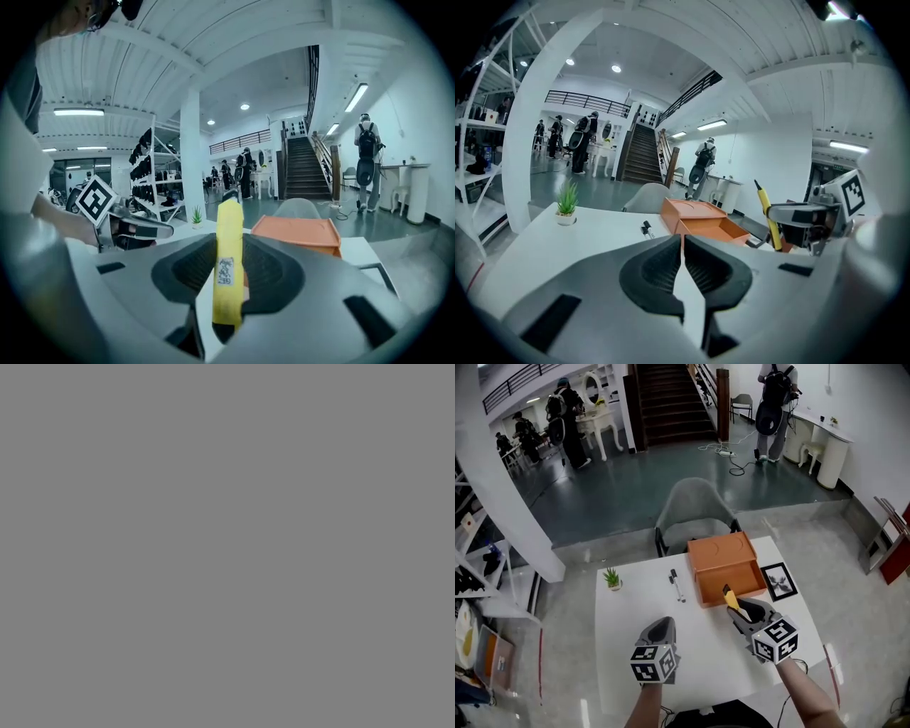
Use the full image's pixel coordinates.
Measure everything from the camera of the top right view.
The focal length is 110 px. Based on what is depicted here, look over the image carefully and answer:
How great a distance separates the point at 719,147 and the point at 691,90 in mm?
2469

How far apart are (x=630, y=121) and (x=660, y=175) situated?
6.332 feet

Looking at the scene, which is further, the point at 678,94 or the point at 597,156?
the point at 678,94

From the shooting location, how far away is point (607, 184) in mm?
2207

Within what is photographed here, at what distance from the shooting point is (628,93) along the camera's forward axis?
4.472 meters

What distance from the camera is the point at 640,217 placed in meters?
0.371

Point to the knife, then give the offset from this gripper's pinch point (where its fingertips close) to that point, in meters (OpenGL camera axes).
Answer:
[772,228], offset (0.153, -0.028, -0.040)

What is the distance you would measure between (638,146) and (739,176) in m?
3.781

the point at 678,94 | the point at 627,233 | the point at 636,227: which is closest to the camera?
the point at 627,233

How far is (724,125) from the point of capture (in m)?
3.105

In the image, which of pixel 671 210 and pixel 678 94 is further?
pixel 678 94

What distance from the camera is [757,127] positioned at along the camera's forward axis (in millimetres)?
2218

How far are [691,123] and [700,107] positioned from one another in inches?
43.90

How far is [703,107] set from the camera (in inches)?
101.21

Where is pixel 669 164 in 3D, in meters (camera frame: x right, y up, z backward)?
(-0.371, 0.517, -3.093)

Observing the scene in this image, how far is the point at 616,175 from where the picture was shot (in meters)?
2.483

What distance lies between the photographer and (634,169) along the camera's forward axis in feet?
10.481

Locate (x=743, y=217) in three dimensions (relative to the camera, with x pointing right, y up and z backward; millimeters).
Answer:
(1422, -830, -2241)

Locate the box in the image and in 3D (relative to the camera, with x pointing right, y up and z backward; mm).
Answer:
[700,217], at (64, -120, -357)
